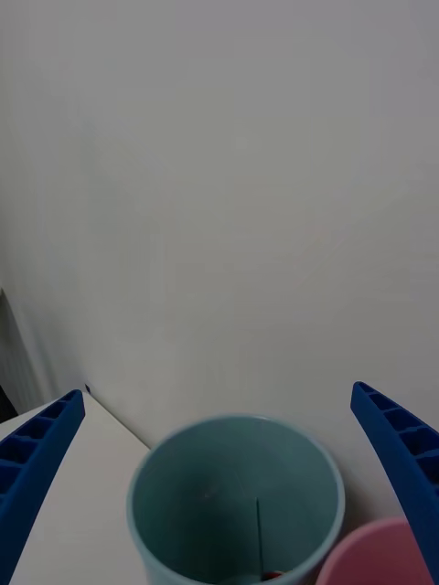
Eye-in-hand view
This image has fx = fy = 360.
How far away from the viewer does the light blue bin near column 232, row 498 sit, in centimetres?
37.4 centimetres

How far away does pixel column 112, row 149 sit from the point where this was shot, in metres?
0.482 metres

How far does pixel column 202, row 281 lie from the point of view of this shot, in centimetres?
40.8 centimetres

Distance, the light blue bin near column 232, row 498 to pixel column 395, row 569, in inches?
6.8 inches

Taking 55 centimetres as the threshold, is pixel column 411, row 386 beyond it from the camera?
nope

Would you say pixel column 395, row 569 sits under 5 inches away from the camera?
nope

